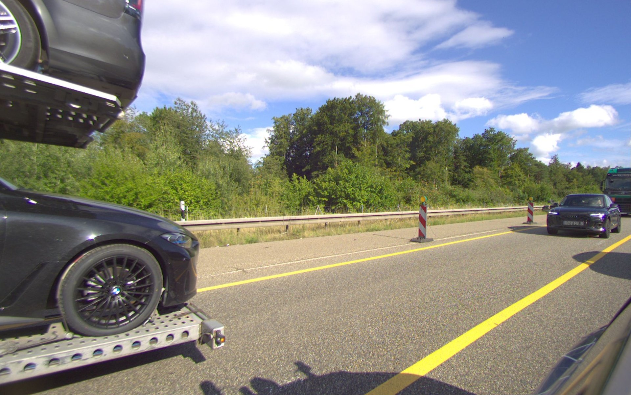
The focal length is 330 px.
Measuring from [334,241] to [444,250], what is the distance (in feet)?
10.8

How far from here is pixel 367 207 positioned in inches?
963

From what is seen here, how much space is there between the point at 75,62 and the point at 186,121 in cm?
4961

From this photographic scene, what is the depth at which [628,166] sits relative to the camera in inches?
1025

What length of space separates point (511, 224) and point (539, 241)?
6583 millimetres

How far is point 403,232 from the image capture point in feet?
43.5

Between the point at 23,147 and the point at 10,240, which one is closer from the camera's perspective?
the point at 10,240

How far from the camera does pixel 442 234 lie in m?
12.5

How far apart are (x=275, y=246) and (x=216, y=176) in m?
18.1

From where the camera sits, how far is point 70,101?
2119mm

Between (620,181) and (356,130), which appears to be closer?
(620,181)

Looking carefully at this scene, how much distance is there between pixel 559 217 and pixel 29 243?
15.6 metres

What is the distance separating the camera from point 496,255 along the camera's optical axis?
26.9ft

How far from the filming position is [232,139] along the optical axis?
2122 inches

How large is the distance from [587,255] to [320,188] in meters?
18.2

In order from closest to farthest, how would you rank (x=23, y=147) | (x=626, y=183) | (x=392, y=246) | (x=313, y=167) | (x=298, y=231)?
(x=392, y=246)
(x=298, y=231)
(x=23, y=147)
(x=626, y=183)
(x=313, y=167)

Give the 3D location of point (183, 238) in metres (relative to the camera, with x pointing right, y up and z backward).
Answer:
(-3.74, -1.25, -9.54)

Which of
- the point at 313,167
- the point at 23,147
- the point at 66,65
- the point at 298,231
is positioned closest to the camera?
the point at 66,65

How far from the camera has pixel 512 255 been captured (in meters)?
8.20

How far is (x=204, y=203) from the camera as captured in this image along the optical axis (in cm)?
2035

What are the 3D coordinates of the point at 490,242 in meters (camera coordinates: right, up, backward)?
(5.75, -1.50, -10.44)

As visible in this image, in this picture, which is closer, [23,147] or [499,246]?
[499,246]

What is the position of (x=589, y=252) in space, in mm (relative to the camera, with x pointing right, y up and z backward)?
(7362, -1495, -8636)
